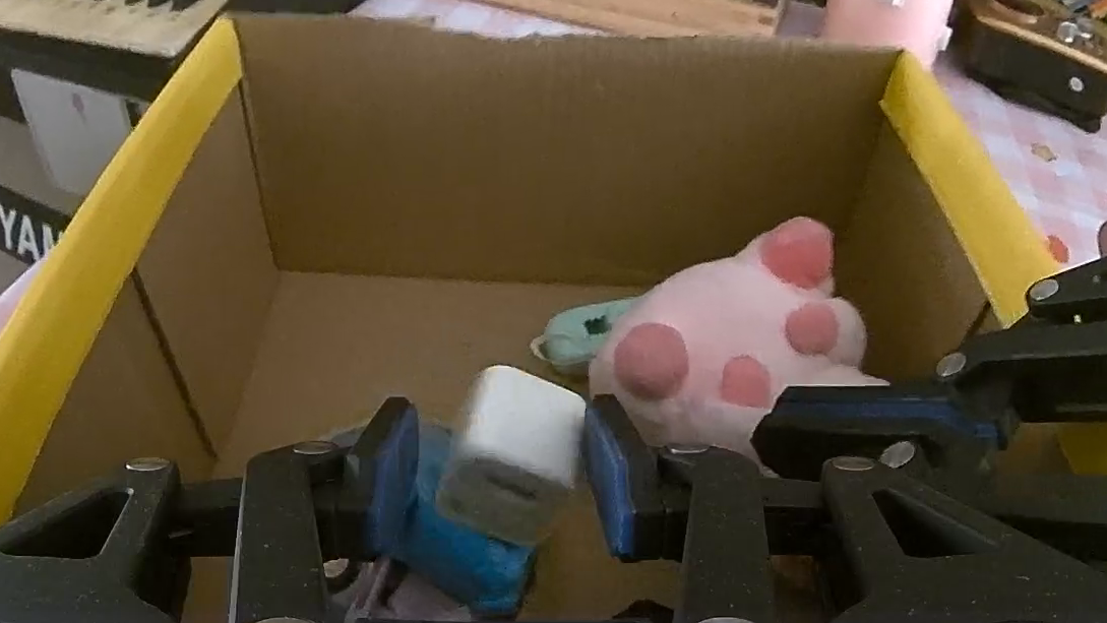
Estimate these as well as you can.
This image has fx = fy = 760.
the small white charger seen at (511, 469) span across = 2.2cm
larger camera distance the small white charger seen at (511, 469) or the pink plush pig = The pink plush pig
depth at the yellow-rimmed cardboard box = 28.5cm
